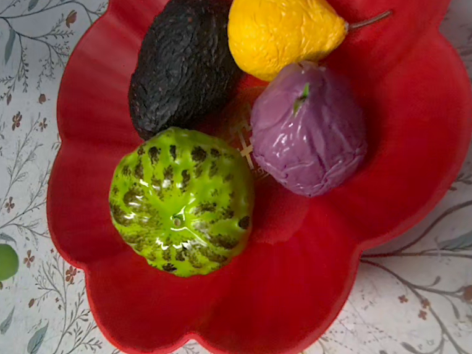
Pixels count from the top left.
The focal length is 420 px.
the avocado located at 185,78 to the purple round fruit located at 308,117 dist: 0.093 metres
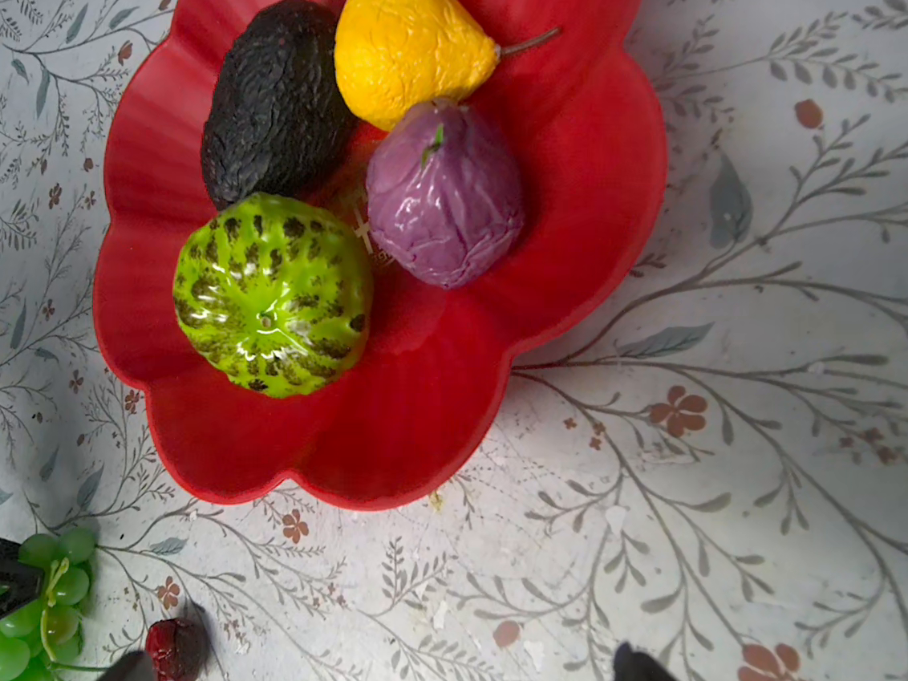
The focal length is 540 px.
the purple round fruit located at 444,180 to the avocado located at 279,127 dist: 0.094 metres
